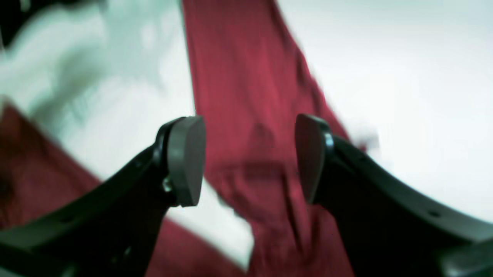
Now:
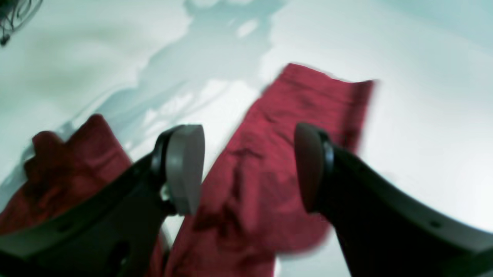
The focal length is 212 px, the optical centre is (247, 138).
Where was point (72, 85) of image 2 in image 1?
out of view
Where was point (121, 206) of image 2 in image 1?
on the gripper
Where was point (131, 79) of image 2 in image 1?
[32, 61]
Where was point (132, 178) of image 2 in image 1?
on the gripper
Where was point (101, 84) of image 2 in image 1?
[8, 71]
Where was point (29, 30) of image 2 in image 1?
out of view
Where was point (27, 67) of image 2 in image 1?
out of view
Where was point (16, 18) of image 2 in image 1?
out of view
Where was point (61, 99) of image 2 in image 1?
out of view
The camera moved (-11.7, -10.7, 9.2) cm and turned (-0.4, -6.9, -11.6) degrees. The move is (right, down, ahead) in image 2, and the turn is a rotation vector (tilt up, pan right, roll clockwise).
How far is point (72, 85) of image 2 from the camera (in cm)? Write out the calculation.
Match in image 1: out of view, so can't triangulate
Depth ~ 28.4 cm
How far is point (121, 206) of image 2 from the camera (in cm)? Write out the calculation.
Match in image 1: it moves with the camera, so can't triangulate
Depth ~ 6.0 cm
